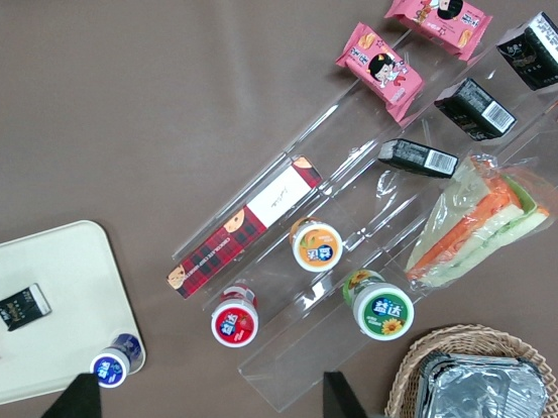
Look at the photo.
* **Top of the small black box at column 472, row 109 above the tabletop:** 14.6cm
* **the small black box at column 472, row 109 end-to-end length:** 7.9cm
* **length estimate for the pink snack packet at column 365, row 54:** 11.7cm
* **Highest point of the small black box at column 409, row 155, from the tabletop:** 14.4cm
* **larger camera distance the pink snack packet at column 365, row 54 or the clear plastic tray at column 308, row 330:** the clear plastic tray
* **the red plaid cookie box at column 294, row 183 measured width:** 4.1cm
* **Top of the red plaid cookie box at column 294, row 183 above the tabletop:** 11.2cm
